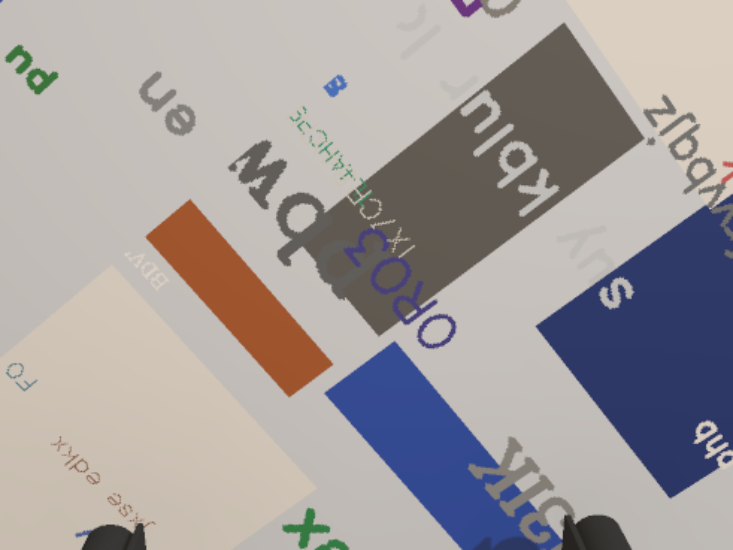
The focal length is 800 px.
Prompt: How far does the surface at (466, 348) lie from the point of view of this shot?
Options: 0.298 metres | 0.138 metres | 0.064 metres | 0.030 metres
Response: 0.138 metres

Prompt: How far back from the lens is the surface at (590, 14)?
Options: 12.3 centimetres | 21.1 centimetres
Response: 12.3 centimetres

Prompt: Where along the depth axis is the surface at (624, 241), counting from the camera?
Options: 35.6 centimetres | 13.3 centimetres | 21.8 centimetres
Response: 13.3 centimetres

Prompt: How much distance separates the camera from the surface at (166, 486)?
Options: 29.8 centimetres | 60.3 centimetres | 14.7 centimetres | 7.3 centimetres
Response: 14.7 centimetres

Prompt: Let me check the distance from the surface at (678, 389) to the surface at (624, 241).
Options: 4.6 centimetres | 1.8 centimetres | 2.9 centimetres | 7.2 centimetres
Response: 2.9 centimetres

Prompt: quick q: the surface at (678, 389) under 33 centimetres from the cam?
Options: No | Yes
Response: Yes

